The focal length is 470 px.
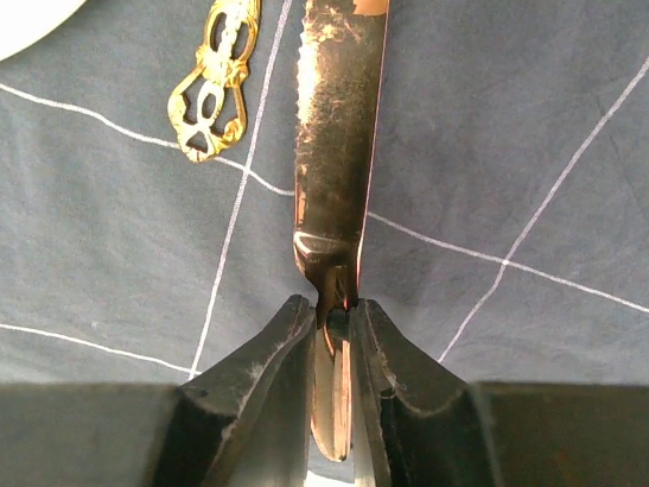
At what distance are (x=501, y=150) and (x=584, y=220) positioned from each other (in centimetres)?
3.7

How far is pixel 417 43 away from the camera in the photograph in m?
0.114

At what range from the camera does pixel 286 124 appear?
5.03 inches

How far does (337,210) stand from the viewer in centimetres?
12.2

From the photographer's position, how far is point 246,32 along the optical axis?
11.5cm

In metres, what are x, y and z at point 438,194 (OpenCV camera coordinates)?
(0.034, -0.014, 0.136)

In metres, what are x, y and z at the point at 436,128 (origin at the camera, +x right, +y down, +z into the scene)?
(0.030, -0.031, 0.126)

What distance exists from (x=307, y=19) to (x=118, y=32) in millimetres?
52

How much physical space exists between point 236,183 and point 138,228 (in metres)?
0.038

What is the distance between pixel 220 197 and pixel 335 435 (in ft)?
0.328

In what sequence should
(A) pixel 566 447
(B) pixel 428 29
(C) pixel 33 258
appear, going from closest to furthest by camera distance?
(A) pixel 566 447
(B) pixel 428 29
(C) pixel 33 258

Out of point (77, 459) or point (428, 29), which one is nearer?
point (77, 459)

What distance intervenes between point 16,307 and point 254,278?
0.092 metres

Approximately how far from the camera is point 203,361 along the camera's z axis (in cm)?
18.5

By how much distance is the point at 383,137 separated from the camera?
0.128 meters

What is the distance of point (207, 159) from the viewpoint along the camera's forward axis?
0.443 ft

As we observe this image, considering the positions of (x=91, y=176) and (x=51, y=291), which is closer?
(x=91, y=176)

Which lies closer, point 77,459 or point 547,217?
point 77,459

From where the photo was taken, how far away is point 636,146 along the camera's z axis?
0.124 metres

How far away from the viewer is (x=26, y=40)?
110 mm

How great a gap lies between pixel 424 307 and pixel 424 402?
0.097m

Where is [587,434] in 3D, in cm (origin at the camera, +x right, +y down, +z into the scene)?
(1.8, 1.3, 3.0)

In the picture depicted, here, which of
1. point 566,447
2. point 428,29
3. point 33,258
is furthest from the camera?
point 33,258
